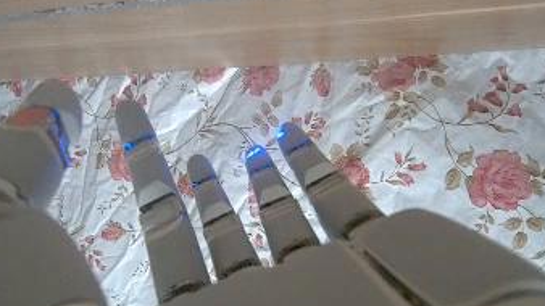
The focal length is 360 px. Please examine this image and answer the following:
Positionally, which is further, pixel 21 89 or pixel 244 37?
pixel 21 89

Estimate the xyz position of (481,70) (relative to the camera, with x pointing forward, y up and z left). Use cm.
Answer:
(58.2, 10.9, -30.3)

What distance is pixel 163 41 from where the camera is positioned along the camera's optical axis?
467 millimetres

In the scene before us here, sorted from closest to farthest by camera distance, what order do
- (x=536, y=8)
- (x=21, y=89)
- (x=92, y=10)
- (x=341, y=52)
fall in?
(x=92, y=10) < (x=536, y=8) < (x=341, y=52) < (x=21, y=89)

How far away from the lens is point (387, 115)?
57.3 centimetres

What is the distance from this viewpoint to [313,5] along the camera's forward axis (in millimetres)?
387

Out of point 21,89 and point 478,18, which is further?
point 21,89

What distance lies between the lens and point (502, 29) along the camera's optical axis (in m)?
0.489

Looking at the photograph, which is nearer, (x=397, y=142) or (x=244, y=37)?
(x=244, y=37)

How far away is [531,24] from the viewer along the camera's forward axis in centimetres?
47.6

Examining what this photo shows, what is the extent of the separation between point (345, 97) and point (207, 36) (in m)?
0.240

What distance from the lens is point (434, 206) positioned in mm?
545

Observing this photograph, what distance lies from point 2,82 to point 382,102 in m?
0.693

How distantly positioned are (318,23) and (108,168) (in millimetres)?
435

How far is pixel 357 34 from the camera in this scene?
1.577 feet

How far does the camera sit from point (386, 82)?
0.583 metres

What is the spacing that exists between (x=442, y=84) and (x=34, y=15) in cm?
54.1

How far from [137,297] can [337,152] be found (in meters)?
0.429

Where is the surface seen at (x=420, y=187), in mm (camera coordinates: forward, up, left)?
(552, -49, -211)

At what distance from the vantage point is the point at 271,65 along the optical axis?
1.960 ft

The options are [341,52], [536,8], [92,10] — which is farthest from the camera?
[341,52]

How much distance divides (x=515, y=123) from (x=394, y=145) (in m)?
0.165

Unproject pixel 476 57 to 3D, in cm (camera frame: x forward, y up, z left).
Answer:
(58.6, 12.8, -29.8)
